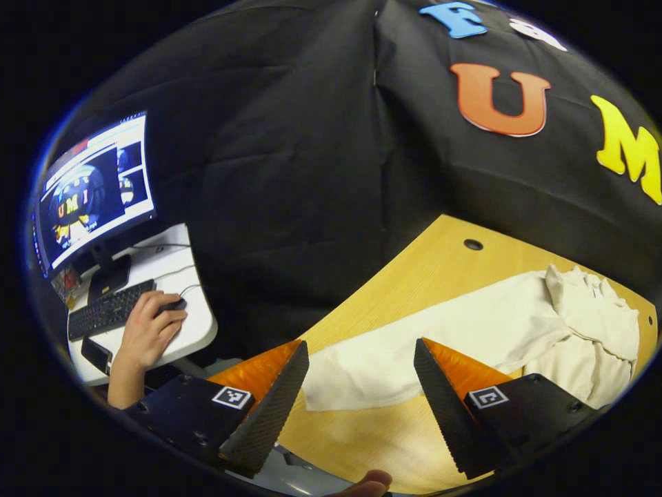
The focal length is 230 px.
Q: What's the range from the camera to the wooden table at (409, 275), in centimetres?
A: Approximately 42.4 cm.
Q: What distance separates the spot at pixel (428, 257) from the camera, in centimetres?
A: Approximately 47.5 cm.
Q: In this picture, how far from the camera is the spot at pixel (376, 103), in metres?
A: Approximately 0.595 m.
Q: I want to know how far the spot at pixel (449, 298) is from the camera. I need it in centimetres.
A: Approximately 35.0 cm.
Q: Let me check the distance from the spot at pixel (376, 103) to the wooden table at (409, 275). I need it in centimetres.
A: Approximately 65.8 cm.
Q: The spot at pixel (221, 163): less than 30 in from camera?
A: Yes.
